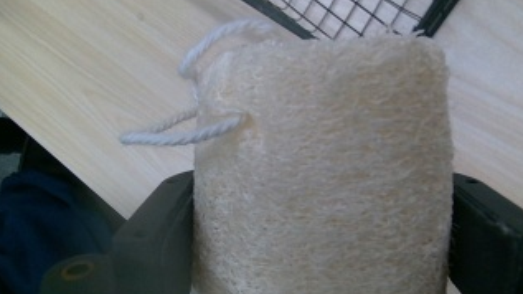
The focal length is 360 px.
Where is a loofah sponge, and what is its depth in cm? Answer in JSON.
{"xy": [325, 184], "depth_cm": 6.8}
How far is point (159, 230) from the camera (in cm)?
7.0
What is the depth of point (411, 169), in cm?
6.9
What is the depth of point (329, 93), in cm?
6.5
